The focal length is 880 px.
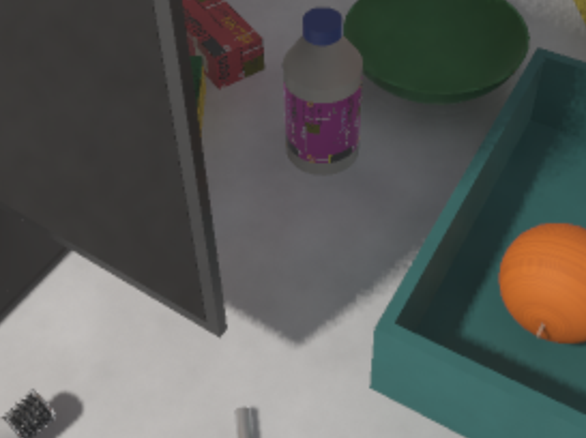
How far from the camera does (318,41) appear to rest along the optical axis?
637mm

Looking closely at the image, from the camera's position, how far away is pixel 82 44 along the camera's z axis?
404 millimetres

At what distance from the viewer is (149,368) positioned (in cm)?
62.4

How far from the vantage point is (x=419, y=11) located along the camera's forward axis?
2.733ft

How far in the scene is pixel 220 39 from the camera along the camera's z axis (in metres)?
0.781
